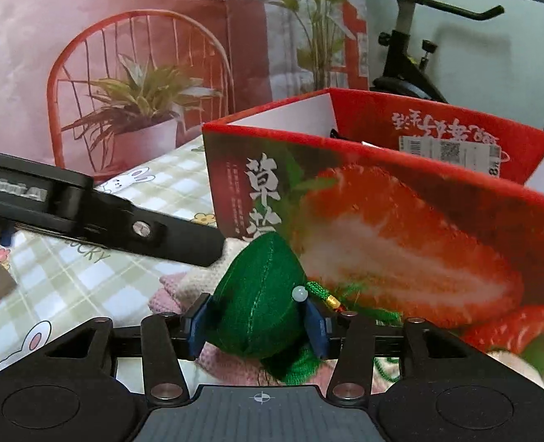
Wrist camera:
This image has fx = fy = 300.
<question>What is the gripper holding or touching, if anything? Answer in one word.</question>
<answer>Pouch</answer>
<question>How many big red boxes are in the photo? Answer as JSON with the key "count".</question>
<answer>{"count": 1}</answer>
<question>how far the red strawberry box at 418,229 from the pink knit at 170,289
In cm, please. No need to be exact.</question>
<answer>18</answer>
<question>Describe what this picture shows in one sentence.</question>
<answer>A black gripper has its fingers around a shiny green cloth item beside a red box on a patterned tablecloth, with a potted plant and a pink chair in the background.</answer>
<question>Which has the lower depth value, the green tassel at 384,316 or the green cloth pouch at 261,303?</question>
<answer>green cloth pouch</answer>
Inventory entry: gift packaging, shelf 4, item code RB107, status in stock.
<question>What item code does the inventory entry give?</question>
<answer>The item code is RB107.</answer>
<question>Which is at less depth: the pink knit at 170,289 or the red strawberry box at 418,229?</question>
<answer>red strawberry box</answer>
